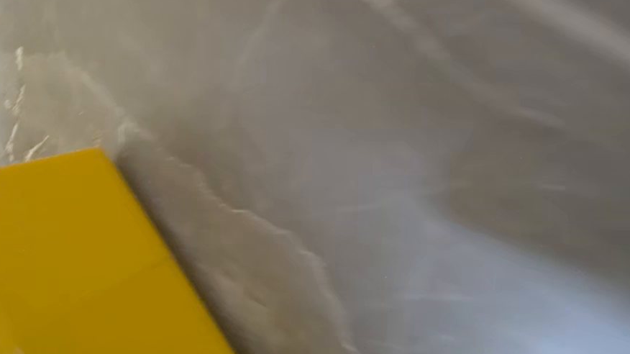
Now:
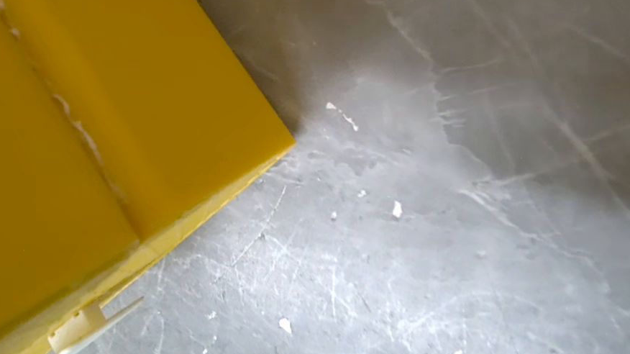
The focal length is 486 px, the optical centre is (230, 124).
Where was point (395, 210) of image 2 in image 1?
out of view
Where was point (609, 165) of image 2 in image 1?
out of view
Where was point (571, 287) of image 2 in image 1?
out of view
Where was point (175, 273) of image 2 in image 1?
out of view
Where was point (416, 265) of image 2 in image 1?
out of view
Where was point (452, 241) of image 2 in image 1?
out of view
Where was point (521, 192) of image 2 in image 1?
out of view
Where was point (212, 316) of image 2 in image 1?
out of view
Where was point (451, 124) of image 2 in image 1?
out of view
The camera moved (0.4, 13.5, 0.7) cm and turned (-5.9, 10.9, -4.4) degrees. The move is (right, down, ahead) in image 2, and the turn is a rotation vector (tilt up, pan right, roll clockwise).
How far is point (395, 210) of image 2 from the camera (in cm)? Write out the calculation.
In image 1: out of view, so can't triangulate
Depth ≈ 14.7 cm
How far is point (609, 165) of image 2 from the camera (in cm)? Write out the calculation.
In image 1: out of view, so can't triangulate
Depth ≈ 11.9 cm
